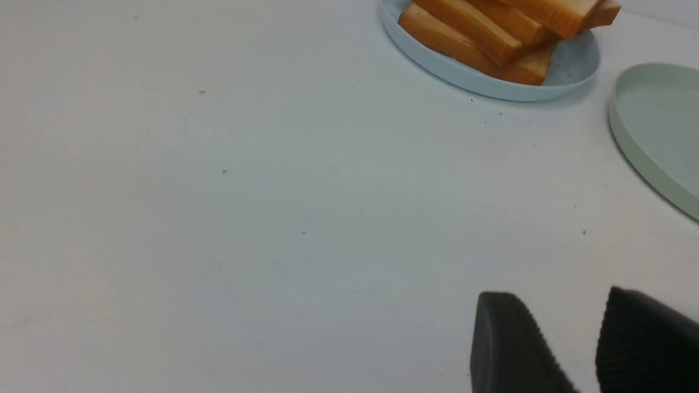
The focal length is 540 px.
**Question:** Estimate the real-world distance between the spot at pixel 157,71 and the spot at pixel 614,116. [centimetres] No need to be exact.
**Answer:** About 31 centimetres

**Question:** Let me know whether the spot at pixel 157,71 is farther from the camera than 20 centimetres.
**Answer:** Yes

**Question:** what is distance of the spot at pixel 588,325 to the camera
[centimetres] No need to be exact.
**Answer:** About 27 centimetres

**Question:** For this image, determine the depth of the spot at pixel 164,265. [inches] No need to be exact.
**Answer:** About 9 inches

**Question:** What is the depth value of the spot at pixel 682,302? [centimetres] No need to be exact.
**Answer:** About 30 centimetres

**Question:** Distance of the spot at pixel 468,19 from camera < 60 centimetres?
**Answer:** Yes

